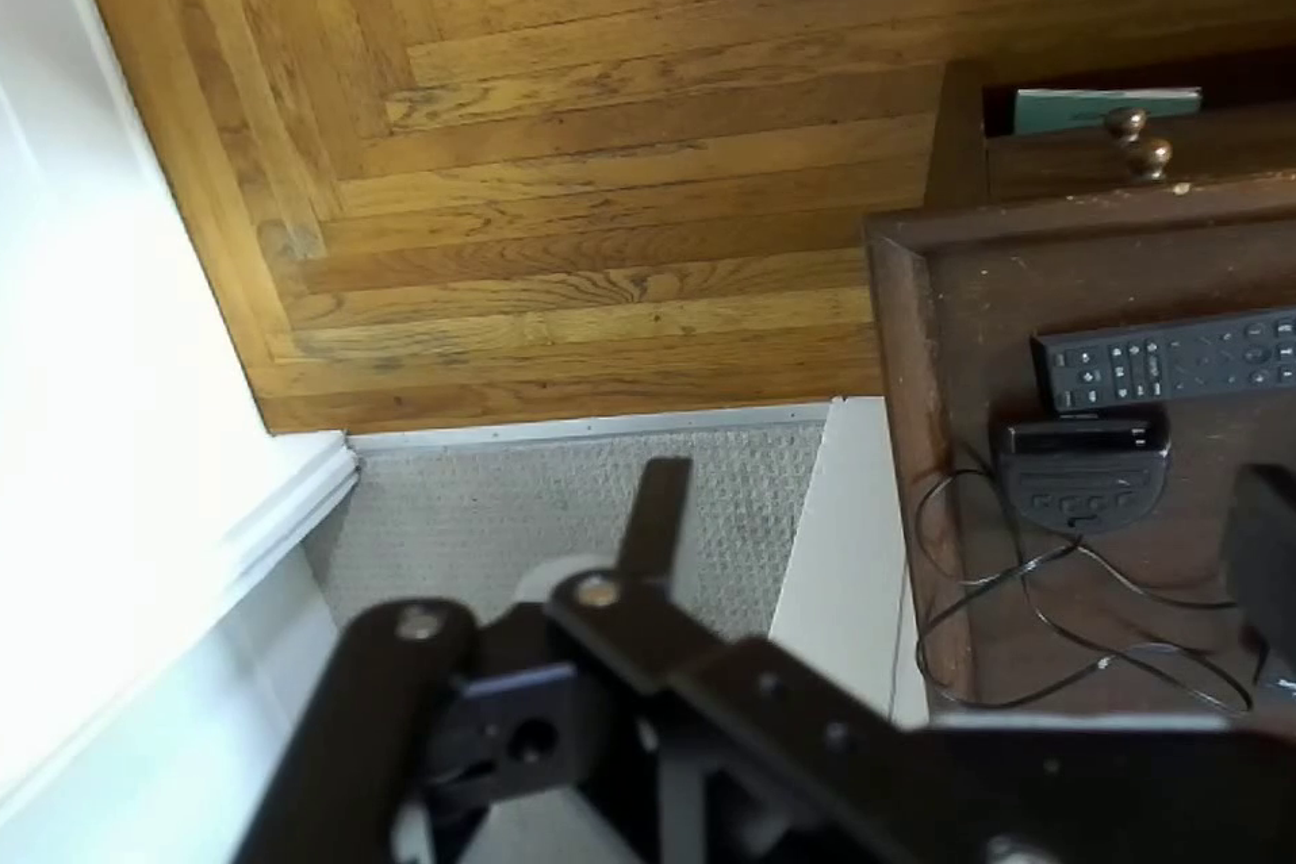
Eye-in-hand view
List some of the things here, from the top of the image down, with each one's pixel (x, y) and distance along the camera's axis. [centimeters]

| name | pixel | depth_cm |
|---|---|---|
| green book | [1036, 111] | 90.6 |
| black electronic device | [1084, 475] | 55.3 |

